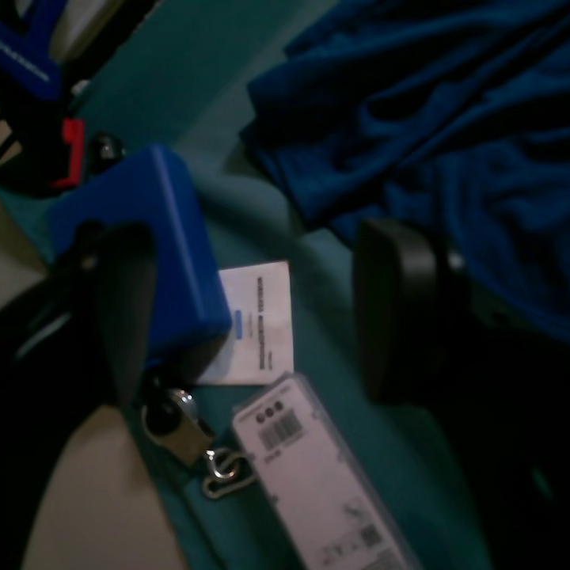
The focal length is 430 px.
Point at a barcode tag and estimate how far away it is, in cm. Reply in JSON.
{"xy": [307, 467], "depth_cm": 21.5}
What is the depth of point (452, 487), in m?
0.198
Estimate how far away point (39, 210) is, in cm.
33.9
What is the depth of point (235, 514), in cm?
24.3
